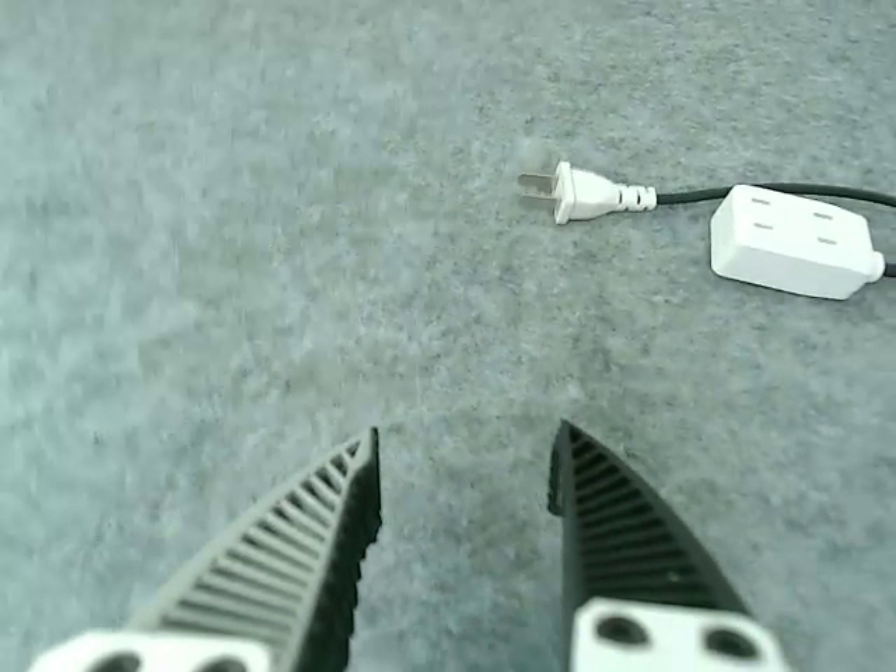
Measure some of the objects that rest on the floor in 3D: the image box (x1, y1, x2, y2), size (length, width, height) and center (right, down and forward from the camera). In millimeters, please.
white power plug: [711, 185, 885, 300]; [53, 28, 23]; [119, -30, 221] mm

